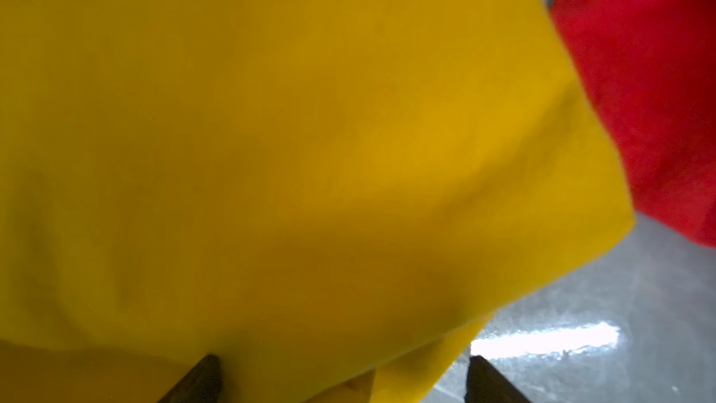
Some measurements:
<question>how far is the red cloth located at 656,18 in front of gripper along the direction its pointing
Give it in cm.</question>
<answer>5.0 cm.</answer>
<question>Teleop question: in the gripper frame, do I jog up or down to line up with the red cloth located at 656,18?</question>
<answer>Up.</answer>
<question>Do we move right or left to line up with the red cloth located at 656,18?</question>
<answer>Right.</answer>
